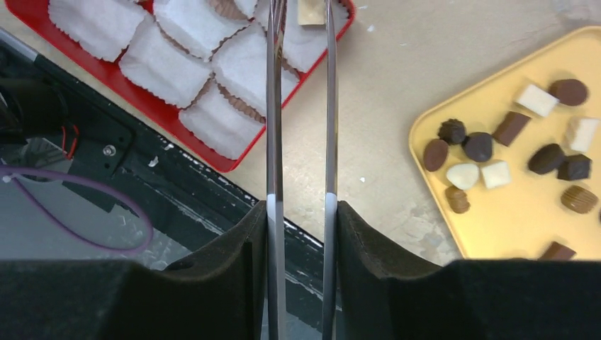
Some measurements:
Input: What's the distance to pixel (397, 76) from the camera position in cm?
Output: 32.8 centimetres.
Input: Q: distance between pixel (63, 190) and pixel (371, 268) in cm?
Output: 44.9 centimetres.
Input: Estimate the distance that separates pixel (509, 132) and pixel (54, 74). (Unit: cm)
Output: 50.3 centimetres.
Input: In three-dimensional space, how far apart are pixel (397, 76) and pixel (41, 76) in cm?
Output: 39.2 centimetres.
Input: What's the depth to pixel (509, 132) in cm?
Output: 32.0 centimetres.
